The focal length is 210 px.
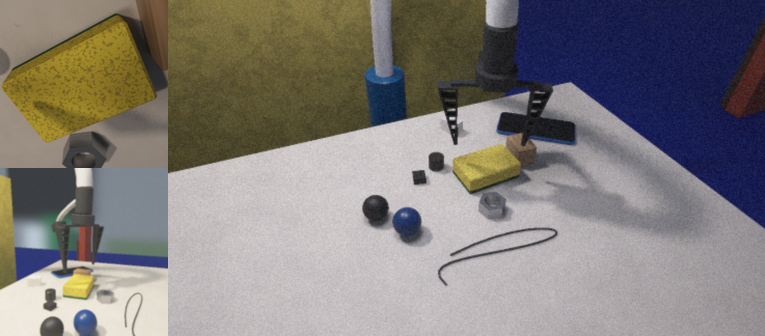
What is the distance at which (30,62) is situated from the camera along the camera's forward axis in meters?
0.162

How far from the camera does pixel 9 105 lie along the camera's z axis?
0.197 m

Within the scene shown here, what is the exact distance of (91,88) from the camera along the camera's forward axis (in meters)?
0.153

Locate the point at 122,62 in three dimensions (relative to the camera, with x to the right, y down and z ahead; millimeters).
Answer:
(26, -14, 144)

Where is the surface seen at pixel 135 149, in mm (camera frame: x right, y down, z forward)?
(54, 70, 226)

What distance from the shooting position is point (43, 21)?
0.161m

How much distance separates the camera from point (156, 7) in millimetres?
123

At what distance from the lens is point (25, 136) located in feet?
0.706

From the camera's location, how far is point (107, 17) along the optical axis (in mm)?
161

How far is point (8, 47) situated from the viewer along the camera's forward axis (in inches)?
6.69

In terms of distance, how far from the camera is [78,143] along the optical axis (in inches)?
7.89
